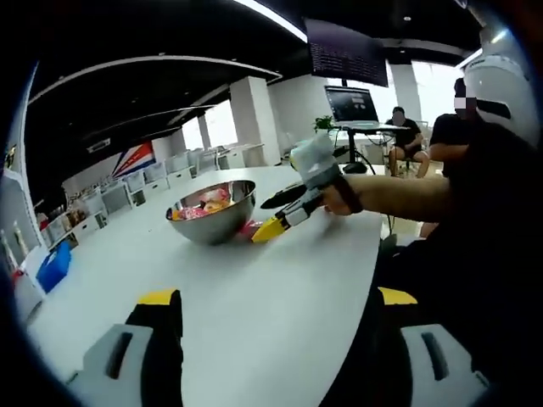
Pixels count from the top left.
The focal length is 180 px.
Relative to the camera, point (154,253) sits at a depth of 0.347 m.
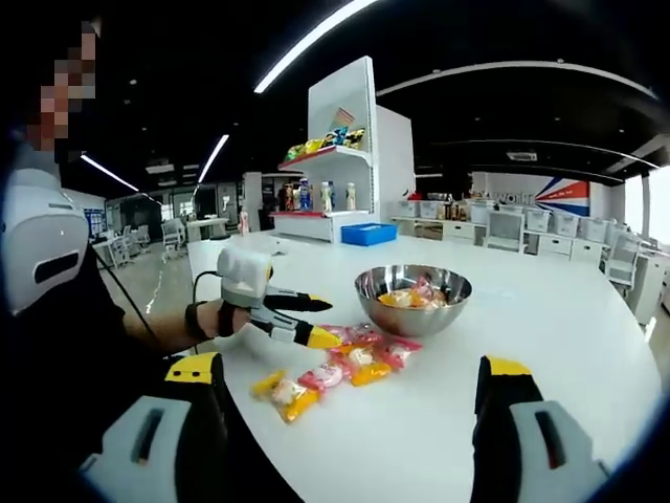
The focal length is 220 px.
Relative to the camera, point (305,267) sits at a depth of 0.772 m.
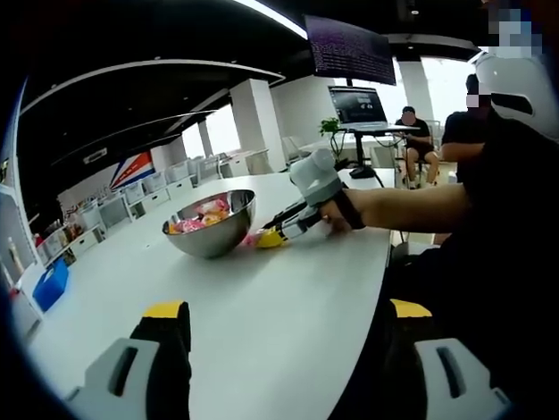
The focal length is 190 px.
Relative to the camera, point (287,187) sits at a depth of 0.683 m.
